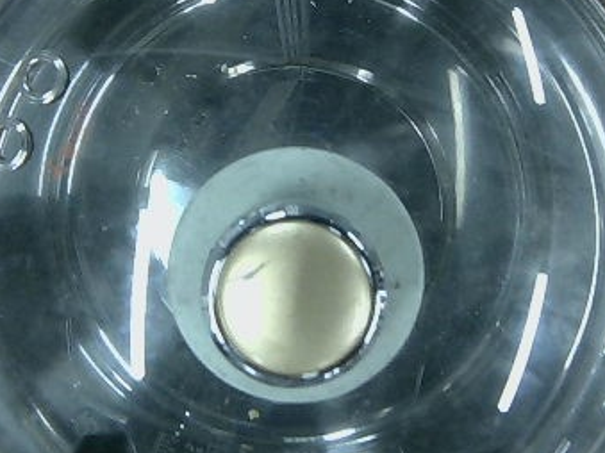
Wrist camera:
Q1. Depth to the spot at pixel [50, 193], please.
A. 19.6 inches
B. 11.7 inches
C. 7.0 inches
A1. B

Q2. Next, the distance between the spot at pixel [261, 156] and the spot at pixel [550, 293].
A. 5.3 inches
B. 11.4 inches
C. 7.8 inches
A2. A

Q3. Range to the spot at pixel [243, 320]?
A. 4.0 inches
B. 8.0 inches
C. 2.0 inches
D. 15.9 inches
A3. B

Q4. Length of the straight line joining the spot at pixel [243, 320] and the spot at pixel [377, 127]?
A. 1.7 inches
B. 6.1 inches
C. 3.2 inches
D. 0.9 inches
A4. B

Q5. What's the camera-distance offset of the spot at pixel [184, 77] beyond the spot at pixel [261, 156]?
A. 5.8 inches
B. 3.7 inches
C. 2.3 inches
A5. B

Q6. What is the true 3D distance from the spot at pixel [184, 77] to the spot at pixel [50, 193]?
A. 2.6 inches
B. 1.5 inches
A6. A

